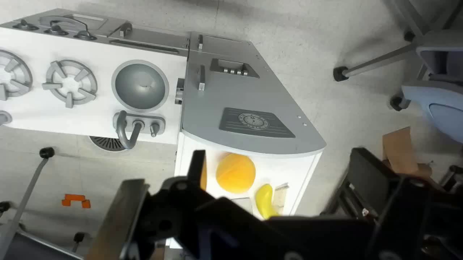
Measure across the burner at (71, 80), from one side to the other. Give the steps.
Real size ≈ 10.7 cm
Edges: (58, 98), (84, 65)
Apparent size = √((84 − 58)² + (98 − 65)²) = 42 px
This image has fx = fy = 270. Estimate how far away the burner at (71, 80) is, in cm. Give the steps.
Distance from the camera = focal length × real size / apparent size = 270 × 10.7 / 42 = 68.8 cm
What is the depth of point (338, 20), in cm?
116.6
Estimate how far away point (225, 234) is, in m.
0.083
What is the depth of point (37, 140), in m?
1.348
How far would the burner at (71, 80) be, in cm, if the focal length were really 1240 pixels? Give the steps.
Distance from the camera = focal length × real size / apparent size = 1240 × 10.7 / 42 = 315.9 cm
